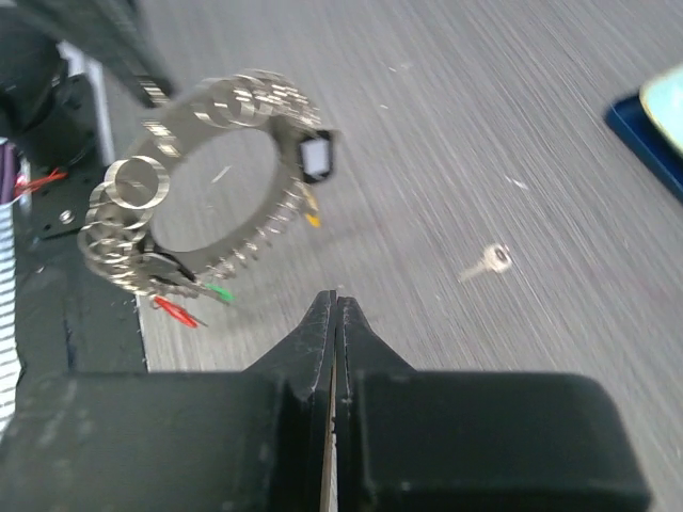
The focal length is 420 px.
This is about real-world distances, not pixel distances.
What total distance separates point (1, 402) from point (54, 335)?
0.06 meters

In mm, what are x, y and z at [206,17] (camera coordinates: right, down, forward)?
(-168, -292, 508)

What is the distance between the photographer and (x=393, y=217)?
39.4 centimetres

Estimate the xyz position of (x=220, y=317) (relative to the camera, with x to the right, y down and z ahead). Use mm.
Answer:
(-105, 53, 357)

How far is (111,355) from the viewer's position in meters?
0.34

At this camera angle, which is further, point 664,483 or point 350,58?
point 350,58

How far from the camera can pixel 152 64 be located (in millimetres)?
158

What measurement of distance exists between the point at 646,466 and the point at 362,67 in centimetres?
45.2

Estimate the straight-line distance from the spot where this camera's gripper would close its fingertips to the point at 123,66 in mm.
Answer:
118

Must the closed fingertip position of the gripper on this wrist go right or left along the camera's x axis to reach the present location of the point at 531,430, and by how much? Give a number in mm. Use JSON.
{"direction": "right", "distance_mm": 17}

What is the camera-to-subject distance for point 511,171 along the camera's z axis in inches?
16.25

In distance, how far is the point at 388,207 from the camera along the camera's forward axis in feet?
1.30

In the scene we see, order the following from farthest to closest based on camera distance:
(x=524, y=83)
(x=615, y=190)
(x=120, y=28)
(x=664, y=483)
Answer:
(x=524, y=83)
(x=615, y=190)
(x=664, y=483)
(x=120, y=28)

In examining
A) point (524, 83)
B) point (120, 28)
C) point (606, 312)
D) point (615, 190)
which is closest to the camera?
point (120, 28)

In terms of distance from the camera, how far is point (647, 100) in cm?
41.2

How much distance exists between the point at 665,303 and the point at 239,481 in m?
0.43

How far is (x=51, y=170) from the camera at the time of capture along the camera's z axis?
403 mm

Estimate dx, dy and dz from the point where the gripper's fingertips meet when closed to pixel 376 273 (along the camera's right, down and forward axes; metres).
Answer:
(0.032, -0.002, 0.222)

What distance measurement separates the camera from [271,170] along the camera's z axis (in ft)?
1.37

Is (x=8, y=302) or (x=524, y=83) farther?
(x=524, y=83)

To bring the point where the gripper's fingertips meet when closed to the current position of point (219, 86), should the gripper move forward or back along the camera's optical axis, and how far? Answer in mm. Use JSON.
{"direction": "forward", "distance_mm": 28}

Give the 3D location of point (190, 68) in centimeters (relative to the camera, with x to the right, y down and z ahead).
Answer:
(-17.5, -21.4, 47.5)

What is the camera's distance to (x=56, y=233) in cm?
38.3

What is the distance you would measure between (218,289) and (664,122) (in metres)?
0.46

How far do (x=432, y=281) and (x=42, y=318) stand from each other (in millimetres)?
340

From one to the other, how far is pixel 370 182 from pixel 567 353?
0.751 feet

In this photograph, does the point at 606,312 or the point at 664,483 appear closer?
the point at 664,483
